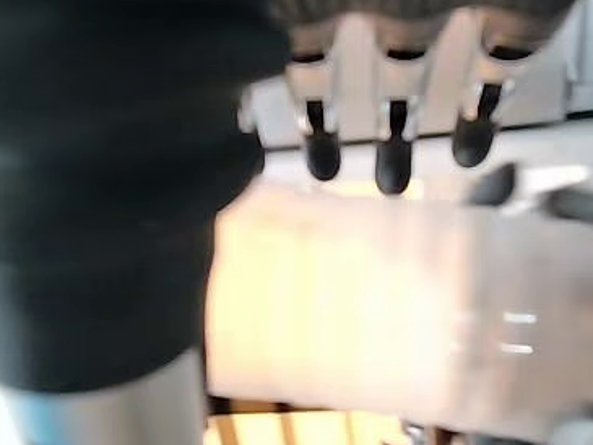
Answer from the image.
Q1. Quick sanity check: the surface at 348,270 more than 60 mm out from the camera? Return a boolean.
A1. true

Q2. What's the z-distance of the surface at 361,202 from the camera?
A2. 148 mm

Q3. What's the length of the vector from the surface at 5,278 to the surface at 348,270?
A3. 96 mm

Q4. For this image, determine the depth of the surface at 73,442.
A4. 63 mm

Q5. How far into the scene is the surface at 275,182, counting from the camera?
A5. 155 mm

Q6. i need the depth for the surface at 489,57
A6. 134 mm

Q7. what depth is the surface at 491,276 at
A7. 131 mm

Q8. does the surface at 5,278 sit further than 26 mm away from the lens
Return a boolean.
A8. true

